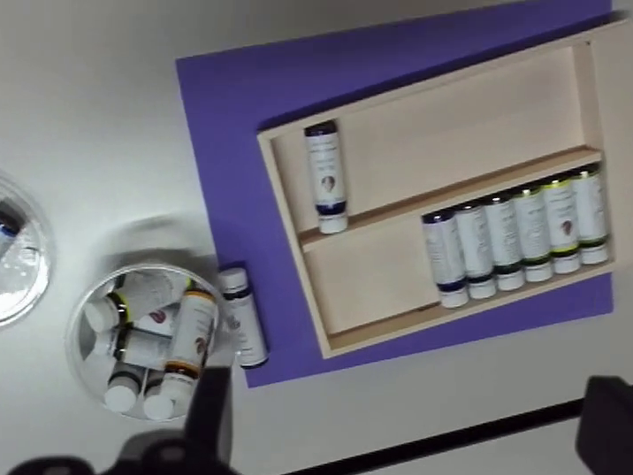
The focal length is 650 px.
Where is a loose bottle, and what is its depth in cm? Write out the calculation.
Position in the image: (247, 320)
Edge pixels: (232, 267), (254, 367)
Size in the image = sqrt((254 - 232)^2 + (367 - 267)^2) = 102 px
True size: about 8.2 cm
Distance from the camera = focal length * true size / size in the image = 650 * 8.2 / 102 = 52.3 cm
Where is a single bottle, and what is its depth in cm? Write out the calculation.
Position in the image: (325, 168)
Edge pixels: (320, 123), (335, 233)
Size in the image = sqrt((335 - 320)^2 + (233 - 123)^2) = 111 px
True size: about 8.0 cm
Distance from the camera = focal length * true size / size in the image = 650 * 8.0 / 111 = 46.8 cm
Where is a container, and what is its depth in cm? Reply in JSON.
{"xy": [87, 354], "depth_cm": 45.7}
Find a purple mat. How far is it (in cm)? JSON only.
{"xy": [227, 150], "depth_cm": 47.8}
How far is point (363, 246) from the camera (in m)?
0.514
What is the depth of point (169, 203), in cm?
48.6
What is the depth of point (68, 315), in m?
0.502
